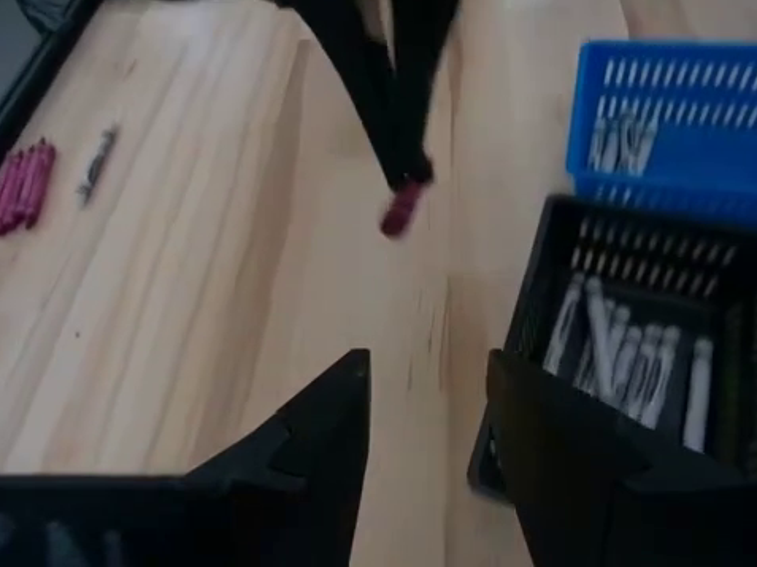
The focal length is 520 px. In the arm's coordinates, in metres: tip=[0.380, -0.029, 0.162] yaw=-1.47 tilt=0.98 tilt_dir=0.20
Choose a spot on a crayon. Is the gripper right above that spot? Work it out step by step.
Crayon: pixel (400, 210)
Where the gripper would land: (465, 528)
Gap right in the image ~ -0.009 m
Gap up in the image ~ 0.065 m
Image right, in the arm's axes = (cos(yaw), sin(yaw)) = (cos(-1.47), sin(-1.47)) = (0.101, -0.995)
Image up, in the arm's axes = (-sin(yaw), cos(yaw)) = (0.995, 0.101)
Move = gap right * image right + gap up * image up = -0.009 * (0.101, -0.995) + 0.065 * (0.995, 0.101) = (0.064, 0.016) m
Target = tip + move = (0.380, -0.029) + (0.064, 0.016) = (0.444, -0.013) m
Distance to move = sqrt(0.064**2 + 0.016**2) = 0.066 m
Lined up (within 0.02 m)? 0.066 >= 0.02, so no
